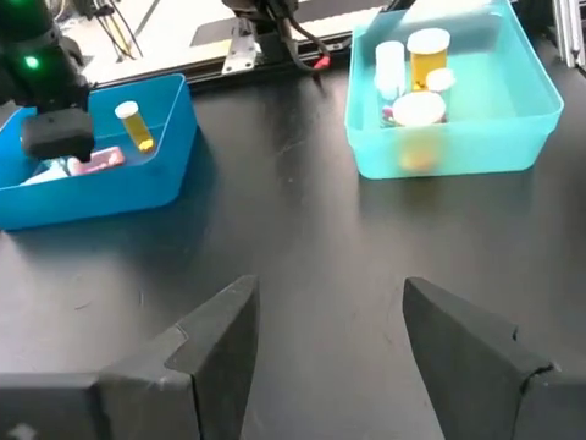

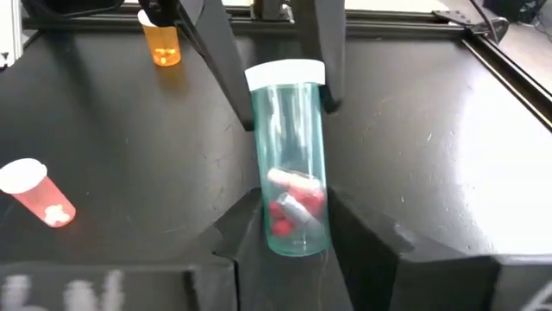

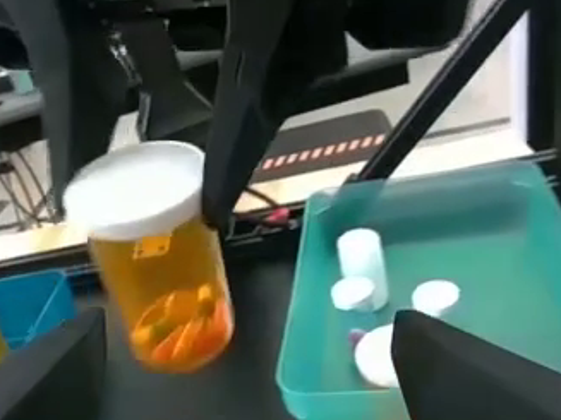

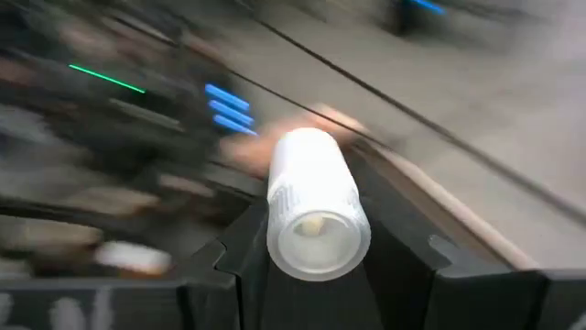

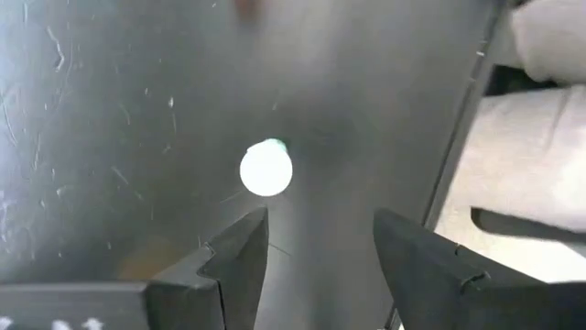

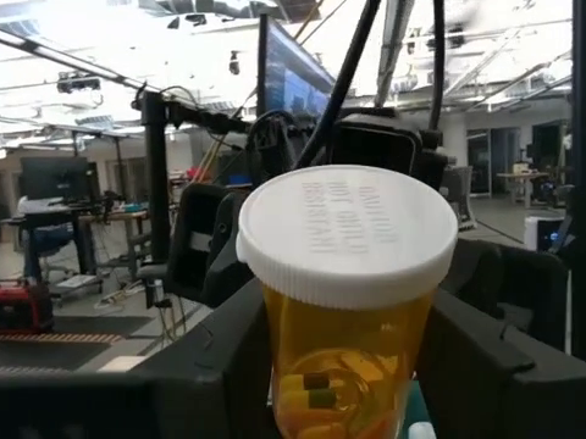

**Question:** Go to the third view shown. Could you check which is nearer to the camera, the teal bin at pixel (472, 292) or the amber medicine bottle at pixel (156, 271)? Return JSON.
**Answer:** {"estimate": "amber medicine bottle"}

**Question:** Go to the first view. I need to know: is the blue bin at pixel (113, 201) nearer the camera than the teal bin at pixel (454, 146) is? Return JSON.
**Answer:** {"estimate": false}

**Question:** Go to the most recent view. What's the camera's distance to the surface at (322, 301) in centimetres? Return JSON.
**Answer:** {"estimate_cm": 7.2}

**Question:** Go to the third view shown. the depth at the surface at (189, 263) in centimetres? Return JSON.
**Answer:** {"estimate_cm": 15.6}

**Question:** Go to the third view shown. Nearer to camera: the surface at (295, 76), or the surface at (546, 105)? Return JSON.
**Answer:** {"estimate": "surface at (295, 76)"}

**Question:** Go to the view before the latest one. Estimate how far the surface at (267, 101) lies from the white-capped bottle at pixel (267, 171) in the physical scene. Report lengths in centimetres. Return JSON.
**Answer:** {"estimate_cm": 7.1}

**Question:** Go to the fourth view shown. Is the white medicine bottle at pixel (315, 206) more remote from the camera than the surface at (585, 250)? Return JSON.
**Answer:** {"estimate": false}

